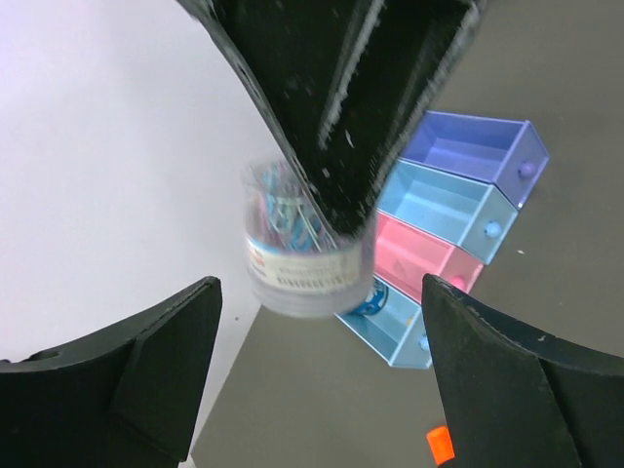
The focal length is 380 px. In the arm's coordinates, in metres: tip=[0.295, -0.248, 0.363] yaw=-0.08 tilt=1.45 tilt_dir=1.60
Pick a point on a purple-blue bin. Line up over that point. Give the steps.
Purple-blue bin: pixel (469, 155)
Spot straight below the gripper: (319, 283)
Gap right in the image ≈ -0.033 m (measured in the arm's xy plane; from this camera angle, the point appears right of the landing spot)
Gap up in the image ≈ 0.299 m
Image right, in the arm's axes = (cos(yaw), sin(yaw)) = (cos(-0.08), sin(-0.08)) = (0.997, -0.080)
Image up, in the arm's axes = (-sin(yaw), cos(yaw)) = (0.080, 0.997)
Move = gap right × image right + gap up × image up = -0.033 × (0.997, -0.080) + 0.299 × (0.080, 0.997) = (-0.009, 0.301) m
Target = tip + move = (0.295, -0.248) + (-0.009, 0.301) = (0.286, 0.053) m
Distance to move = √((-0.009)² + 0.301²) = 0.301 m
Lined up to begin with (within 0.02 m)? 0.301 ≥ 0.02, so no
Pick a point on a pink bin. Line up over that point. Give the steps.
Pink bin: pixel (410, 253)
Spot straight below the gripper: (319, 283)
Gap right in the image ≈ -0.145 m (measured in the arm's xy plane; from this camera angle, the point appears right of the landing spot)
Gap up in the image ≈ 0.191 m
Image right, in the arm's axes = (cos(yaw), sin(yaw)) = (cos(-0.08), sin(-0.08)) = (0.997, -0.080)
Image up, in the arm's axes = (-sin(yaw), cos(yaw)) = (0.080, 0.997)
Move = gap right × image right + gap up × image up = -0.145 × (0.997, -0.080) + 0.191 × (0.080, 0.997) = (-0.129, 0.202) m
Target = tip + move = (0.295, -0.248) + (-0.129, 0.202) = (0.166, -0.046) m
Distance to move = √((-0.129)² + 0.202²) = 0.240 m
Lined up to begin with (within 0.02 m)? 0.240 ≥ 0.02, so no
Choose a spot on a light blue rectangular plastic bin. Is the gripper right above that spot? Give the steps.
Light blue rectangular plastic bin: pixel (439, 212)
Spot straight below the gripper: (319, 283)
Gap right in the image ≈ -0.092 m (measured in the arm's xy plane; from this camera angle, the point appears right of the landing spot)
Gap up in the image ≈ 0.234 m
Image right, in the arm's axes = (cos(yaw), sin(yaw)) = (cos(-0.08), sin(-0.08)) = (0.997, -0.080)
Image up, in the arm's axes = (-sin(yaw), cos(yaw)) = (0.080, 0.997)
Move = gap right × image right + gap up × image up = -0.092 × (0.997, -0.080) + 0.234 × (0.080, 0.997) = (-0.073, 0.241) m
Target = tip + move = (0.295, -0.248) + (-0.073, 0.241) = (0.222, -0.007) m
Distance to move = √((-0.073)² + 0.241²) = 0.252 m
Lined up (within 0.02 m)? 0.252 ≥ 0.02, so no
